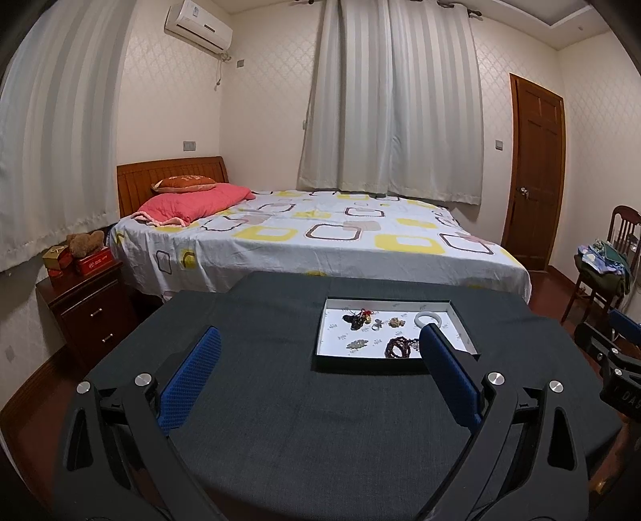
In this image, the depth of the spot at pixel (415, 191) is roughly 1.95 m.
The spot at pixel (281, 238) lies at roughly 0.94 m from the camera.
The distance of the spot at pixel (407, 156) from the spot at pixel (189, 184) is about 1.68 m.
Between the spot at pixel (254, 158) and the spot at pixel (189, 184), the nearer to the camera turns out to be the spot at pixel (189, 184).
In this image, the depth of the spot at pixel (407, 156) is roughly 1.85 m.
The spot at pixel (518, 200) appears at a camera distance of 1.80 m.
